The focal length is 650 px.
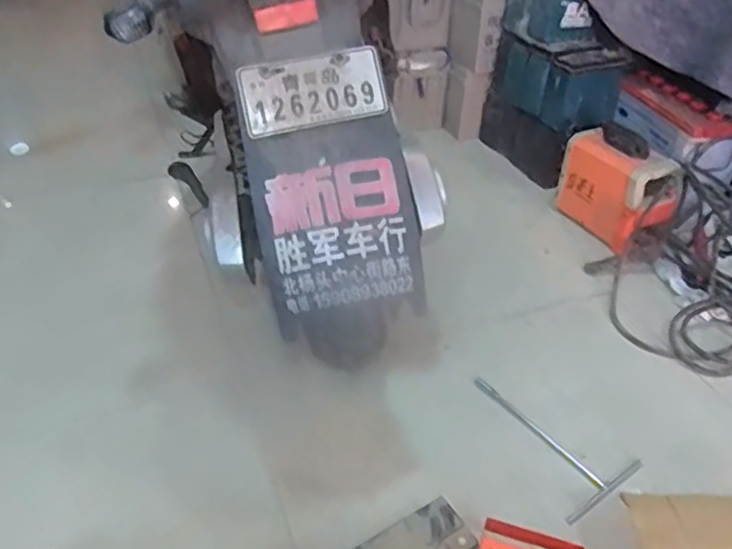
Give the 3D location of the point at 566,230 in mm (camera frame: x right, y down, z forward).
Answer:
(489, -108, 1593)

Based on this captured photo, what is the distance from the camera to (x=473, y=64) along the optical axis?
1825 millimetres

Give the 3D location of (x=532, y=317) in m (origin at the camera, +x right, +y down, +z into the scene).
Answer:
(0.345, 0.090, 1.347)

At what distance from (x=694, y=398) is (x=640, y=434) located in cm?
13.8

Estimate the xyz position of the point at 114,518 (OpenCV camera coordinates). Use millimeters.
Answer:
(-407, 394, 1053)

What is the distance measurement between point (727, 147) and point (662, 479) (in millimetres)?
806

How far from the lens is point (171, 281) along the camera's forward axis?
4.541 ft

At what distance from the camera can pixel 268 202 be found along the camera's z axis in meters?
0.860

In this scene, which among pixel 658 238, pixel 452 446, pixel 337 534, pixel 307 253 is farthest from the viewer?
pixel 658 238

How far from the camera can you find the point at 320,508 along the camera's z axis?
104.6 cm

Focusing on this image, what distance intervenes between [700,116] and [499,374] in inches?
30.20

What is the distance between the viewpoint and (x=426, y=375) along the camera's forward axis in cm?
121.1

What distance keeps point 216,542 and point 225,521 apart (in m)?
0.034

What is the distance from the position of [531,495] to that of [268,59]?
763 mm

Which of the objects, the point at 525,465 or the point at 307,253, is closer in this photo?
the point at 307,253

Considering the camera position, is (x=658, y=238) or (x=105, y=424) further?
(x=658, y=238)

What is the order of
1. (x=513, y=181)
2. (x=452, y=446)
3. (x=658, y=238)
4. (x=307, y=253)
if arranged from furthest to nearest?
(x=513, y=181) > (x=658, y=238) > (x=452, y=446) > (x=307, y=253)

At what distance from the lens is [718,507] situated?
0.764 m

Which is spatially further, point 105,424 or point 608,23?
point 608,23

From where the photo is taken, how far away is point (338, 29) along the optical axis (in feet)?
2.897

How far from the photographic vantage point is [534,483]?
3.407ft

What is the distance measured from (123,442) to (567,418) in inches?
30.44

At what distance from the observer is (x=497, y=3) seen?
167.9 centimetres
